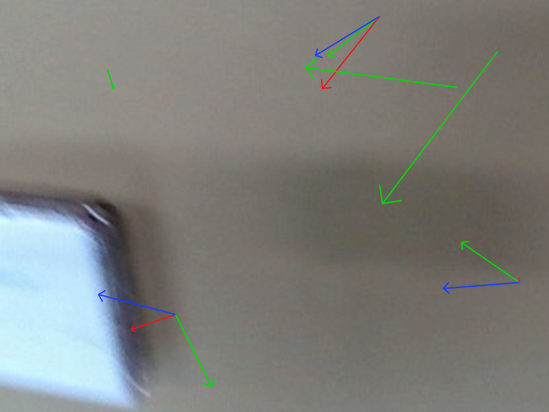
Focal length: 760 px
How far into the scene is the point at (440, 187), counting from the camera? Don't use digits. twenty-four centimetres
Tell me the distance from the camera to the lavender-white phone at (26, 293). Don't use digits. thirty centimetres
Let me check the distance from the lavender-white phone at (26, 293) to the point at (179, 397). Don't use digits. eight centimetres
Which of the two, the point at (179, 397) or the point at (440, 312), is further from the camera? the point at (179, 397)
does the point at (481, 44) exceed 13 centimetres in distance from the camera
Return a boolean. true
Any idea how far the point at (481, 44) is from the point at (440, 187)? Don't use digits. five centimetres
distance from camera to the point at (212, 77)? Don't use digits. twenty-four centimetres
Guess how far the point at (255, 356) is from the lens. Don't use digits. thirty centimetres
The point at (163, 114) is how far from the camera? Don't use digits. twenty-five centimetres
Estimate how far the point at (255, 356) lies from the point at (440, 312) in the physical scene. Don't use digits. eight centimetres
